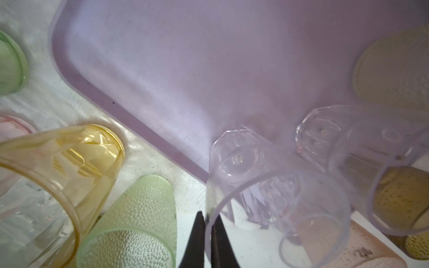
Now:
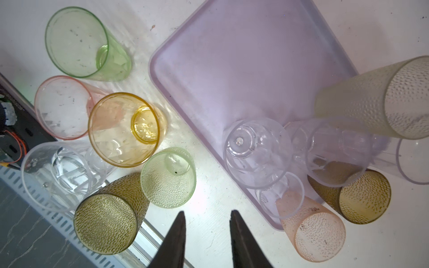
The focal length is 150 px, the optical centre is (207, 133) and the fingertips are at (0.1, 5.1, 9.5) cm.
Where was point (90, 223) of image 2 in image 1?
out of view
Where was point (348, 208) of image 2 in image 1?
[417, 237]
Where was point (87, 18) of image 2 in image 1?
out of view
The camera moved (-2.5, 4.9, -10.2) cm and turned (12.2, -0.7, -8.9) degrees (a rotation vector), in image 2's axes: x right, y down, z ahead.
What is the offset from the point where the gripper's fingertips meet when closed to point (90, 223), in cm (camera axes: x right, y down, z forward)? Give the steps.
Same point in image 1: out of view, so can't triangulate
Depth ~ 18.5 cm
Right of the camera ~ -14.5 cm
Down from the camera ~ 10.4 cm
Offset = (right, down, depth) - fingertips = (-14.5, 10.4, 18.5) - (0.1, 5.1, 9.5) = (-14.6, 5.3, 9.0) cm
If I closed now, would that point be between the fingertips? no
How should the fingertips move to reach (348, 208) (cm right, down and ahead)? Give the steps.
Same point in image 1: (417, 237)
Lens distortion: small
With the camera's turn undone = (417, 237) rotated by (-12.2, 0.7, 8.9) degrees = (448, 340)
Disparity in y = 340 - 208 = 132 px
Pixels from centre = 340 - 133 = 207 px
Depth = (focal length * move down - pixels from centre * move ahead) / disparity = (150 * 4.9 - 207 * (-10.2)) / 132 = (735 - (-2111.4)) / 132 = 2846.4 / 132 = 21.6 cm
Right of the camera ~ 20.4 cm
Down from the camera ~ 9.9 cm
Offset = (right, down, depth) - fingertips = (20.4, 9.9, 21.6) - (0.1, 5.1, 9.5) = (20.3, 4.8, 12.1) cm
If I closed now, would that point be between the fingertips? no
